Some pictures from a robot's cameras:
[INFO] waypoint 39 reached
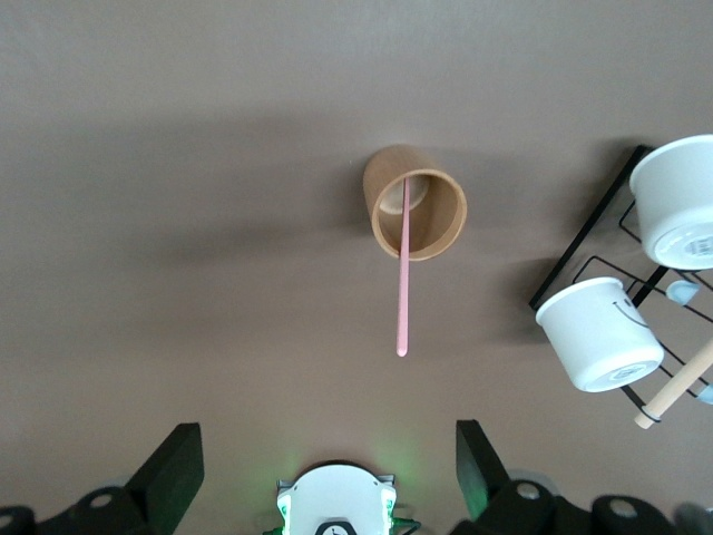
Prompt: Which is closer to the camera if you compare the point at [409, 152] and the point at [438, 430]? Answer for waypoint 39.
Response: The point at [409, 152].

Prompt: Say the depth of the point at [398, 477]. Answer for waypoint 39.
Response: 68.9 cm.

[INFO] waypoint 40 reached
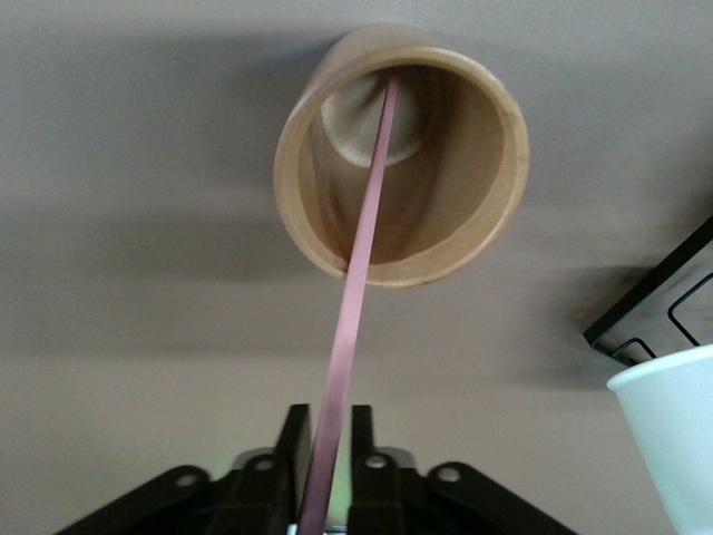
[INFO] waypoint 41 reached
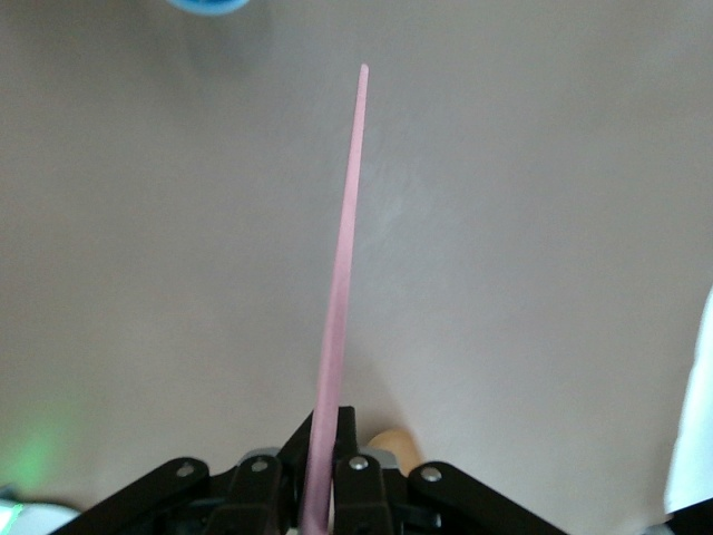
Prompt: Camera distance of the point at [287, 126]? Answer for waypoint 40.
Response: 12.8 cm.

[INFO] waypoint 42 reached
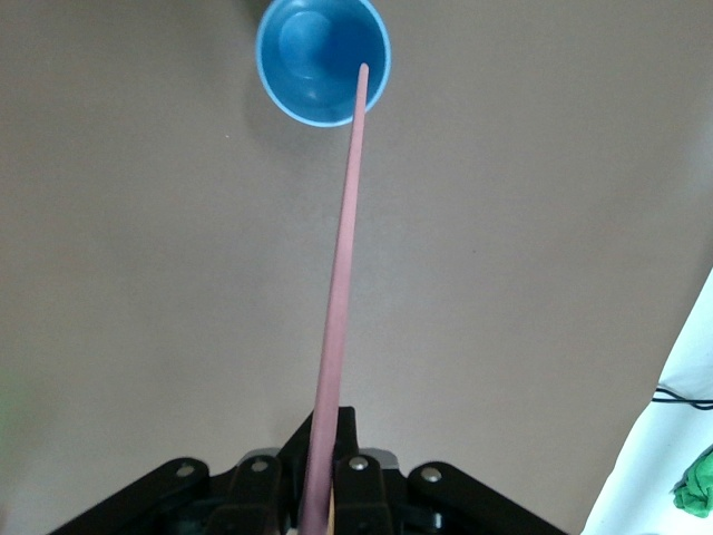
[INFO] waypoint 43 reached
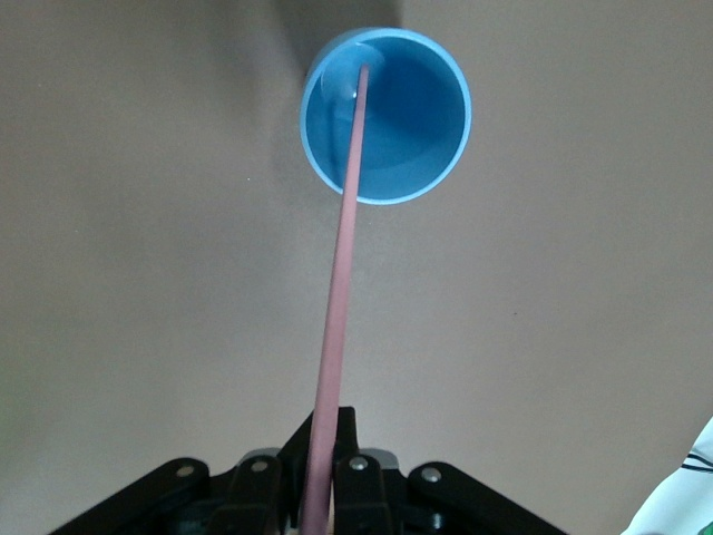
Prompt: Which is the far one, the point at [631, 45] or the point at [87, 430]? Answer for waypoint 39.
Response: The point at [87, 430].

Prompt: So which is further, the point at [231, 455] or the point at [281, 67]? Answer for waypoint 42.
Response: The point at [231, 455].

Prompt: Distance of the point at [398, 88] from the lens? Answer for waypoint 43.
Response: 26.0 cm.

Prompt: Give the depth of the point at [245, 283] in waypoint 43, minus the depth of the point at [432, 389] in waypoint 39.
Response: -26.2 cm.

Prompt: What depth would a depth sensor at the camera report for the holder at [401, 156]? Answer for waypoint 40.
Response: 24.5 cm.

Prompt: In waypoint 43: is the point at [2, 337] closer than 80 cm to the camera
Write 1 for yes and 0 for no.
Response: 1

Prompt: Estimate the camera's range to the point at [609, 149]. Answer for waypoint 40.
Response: 25.6 cm.

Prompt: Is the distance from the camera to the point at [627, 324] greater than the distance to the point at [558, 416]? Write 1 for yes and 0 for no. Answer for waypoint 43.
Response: 0

